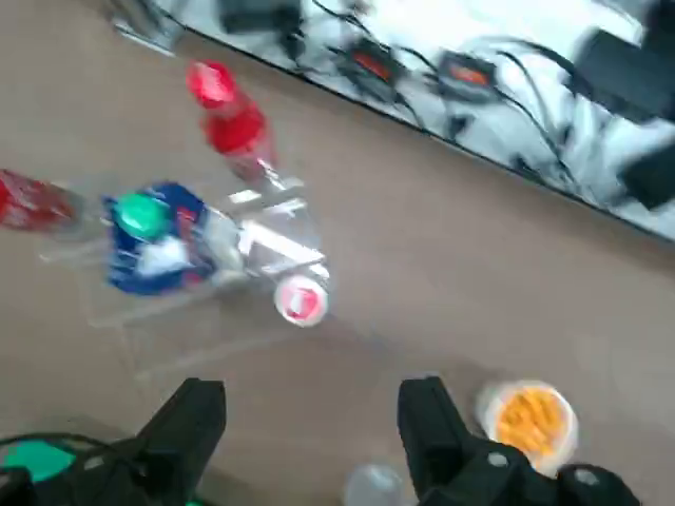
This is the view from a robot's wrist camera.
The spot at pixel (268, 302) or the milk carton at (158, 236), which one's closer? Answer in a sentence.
Of the milk carton at (158, 236) and the spot at pixel (268, 302), the shallower in depth is the milk carton at (158, 236).

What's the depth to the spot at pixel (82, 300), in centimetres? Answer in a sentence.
The spot at pixel (82, 300) appears at a camera distance of 56.8 cm.

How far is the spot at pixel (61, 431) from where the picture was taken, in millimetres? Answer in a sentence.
The estimated depth of the spot at pixel (61, 431) from the camera is 562 mm.

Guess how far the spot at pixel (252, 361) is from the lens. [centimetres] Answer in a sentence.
From the viewpoint of this photo, the spot at pixel (252, 361) is 58.0 cm away.

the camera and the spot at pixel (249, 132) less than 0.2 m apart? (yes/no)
no

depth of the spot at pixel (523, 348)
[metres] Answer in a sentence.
The spot at pixel (523, 348) lies at roughly 0.604 m from the camera.

